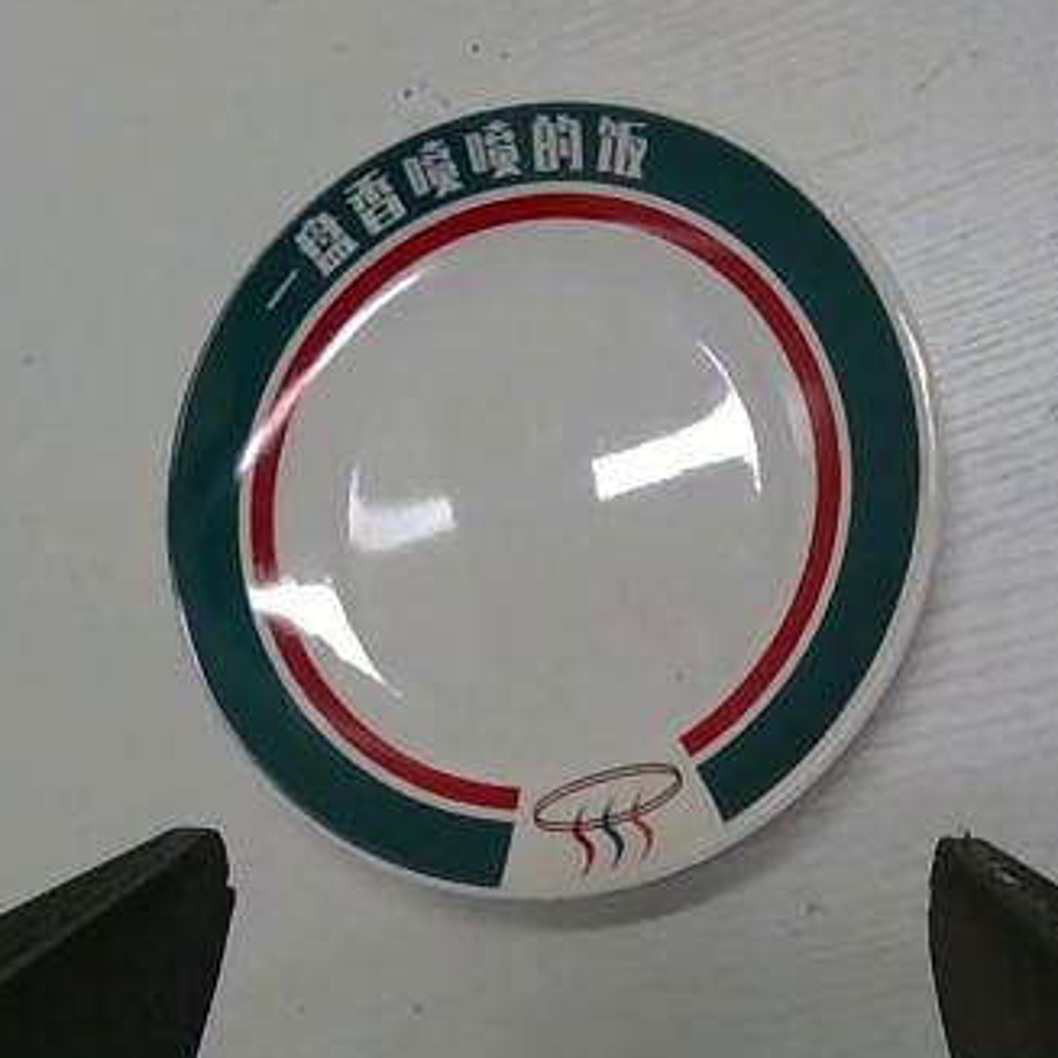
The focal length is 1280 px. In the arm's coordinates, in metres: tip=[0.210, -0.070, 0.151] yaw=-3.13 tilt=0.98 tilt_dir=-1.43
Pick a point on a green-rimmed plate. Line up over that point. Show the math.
Green-rimmed plate: at (548, 496)
Going straight down, the gripper lands at: (708, 845)
Gap right in the picture ≈ -0.038 m
Gap up in the picture ≈ 0.080 m
Picture right, in the arm's axes = (cos(yaw), sin(yaw)) = (cos(-3.13), sin(-3.13)) = (-1.000, -0.012)
Picture up, in the arm's axes = (-sin(yaw), cos(yaw)) = (0.012, -1.000)
Move = gap right · picture right + gap up · picture up = -0.038 · (-1.000, -0.012) + 0.080 · (0.012, -1.000) = (0.039, -0.080) m
New position = tip + move = (0.210, -0.070) + (0.039, -0.080) = (0.249, -0.150) m
Length of the move = √(0.039² + (-0.080)²) = 0.089 m
Lined up to begin with (within 0.02 m)? 0.089 ≥ 0.02, so no
